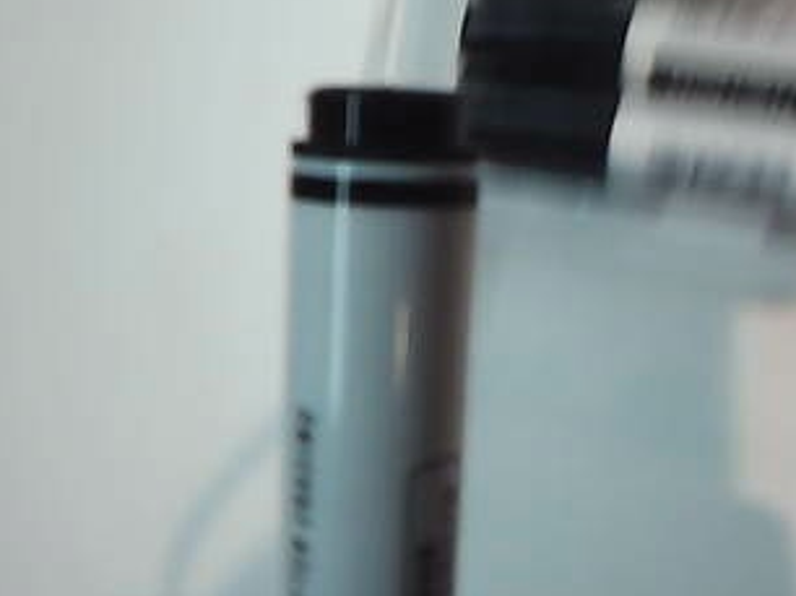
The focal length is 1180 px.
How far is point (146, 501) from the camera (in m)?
0.253
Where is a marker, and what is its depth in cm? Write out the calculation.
Position in the image: (381, 165)
Edge pixels: (288, 469), (455, 473)
Size in pixels = sqrt((455 - 288)**2 + (473 - 469)**2) = 167 px
Real size ~ 1.3 cm
Distance from the camera = focal length * real size / size in pixels = 1180 * 1.3 / 167 = 9.2 cm
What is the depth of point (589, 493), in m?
0.222
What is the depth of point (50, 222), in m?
0.263
